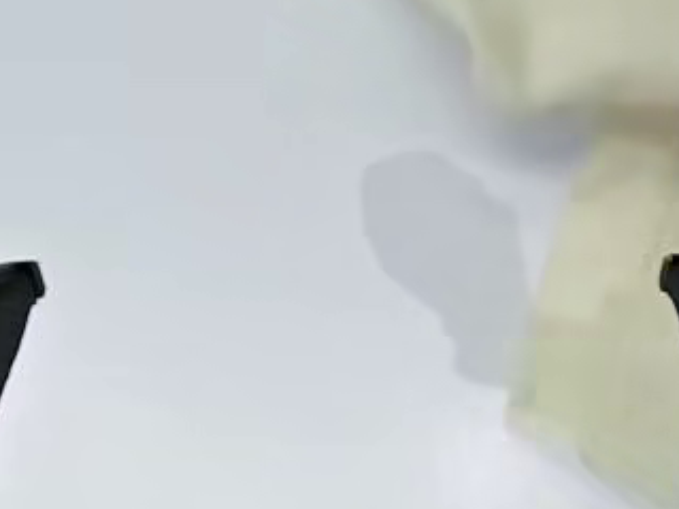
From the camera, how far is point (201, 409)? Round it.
8 inches

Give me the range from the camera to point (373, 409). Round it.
7 inches

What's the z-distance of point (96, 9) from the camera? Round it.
9 inches

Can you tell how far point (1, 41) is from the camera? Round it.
10 inches

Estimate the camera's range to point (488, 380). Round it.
7 inches

